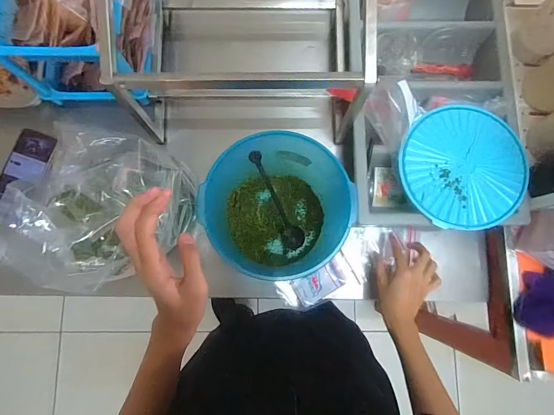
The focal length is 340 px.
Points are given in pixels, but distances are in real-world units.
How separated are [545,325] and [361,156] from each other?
0.419 metres

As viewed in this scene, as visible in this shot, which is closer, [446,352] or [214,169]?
[214,169]

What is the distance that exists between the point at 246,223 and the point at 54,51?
39.8 cm

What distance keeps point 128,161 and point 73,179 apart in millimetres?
89

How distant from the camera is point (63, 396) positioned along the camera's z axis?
1.341 metres

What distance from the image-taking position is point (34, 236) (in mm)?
458

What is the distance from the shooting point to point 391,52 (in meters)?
0.600

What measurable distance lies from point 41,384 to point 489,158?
5.498 ft

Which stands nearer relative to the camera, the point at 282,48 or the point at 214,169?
the point at 214,169

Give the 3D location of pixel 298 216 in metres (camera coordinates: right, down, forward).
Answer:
(0.041, 0.016, 0.647)

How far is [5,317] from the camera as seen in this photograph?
4.413 ft

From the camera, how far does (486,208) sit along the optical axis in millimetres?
553

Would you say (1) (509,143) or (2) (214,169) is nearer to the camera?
(2) (214,169)

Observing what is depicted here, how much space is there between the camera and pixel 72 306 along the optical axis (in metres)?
1.375

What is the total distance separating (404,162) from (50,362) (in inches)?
59.87

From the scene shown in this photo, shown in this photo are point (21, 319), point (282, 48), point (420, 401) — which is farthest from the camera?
point (21, 319)

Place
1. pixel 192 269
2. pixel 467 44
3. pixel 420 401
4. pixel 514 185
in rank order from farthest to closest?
1. pixel 467 44
2. pixel 514 185
3. pixel 420 401
4. pixel 192 269

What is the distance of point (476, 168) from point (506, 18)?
309 millimetres

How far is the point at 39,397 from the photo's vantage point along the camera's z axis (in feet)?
4.348

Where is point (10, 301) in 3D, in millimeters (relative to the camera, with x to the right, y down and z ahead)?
(-1053, 371, 1353)

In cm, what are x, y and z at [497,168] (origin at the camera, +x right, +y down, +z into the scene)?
(36.2, -6.5, 56.0)

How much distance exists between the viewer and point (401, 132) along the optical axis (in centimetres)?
55.2

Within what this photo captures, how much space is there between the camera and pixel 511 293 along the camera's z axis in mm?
588
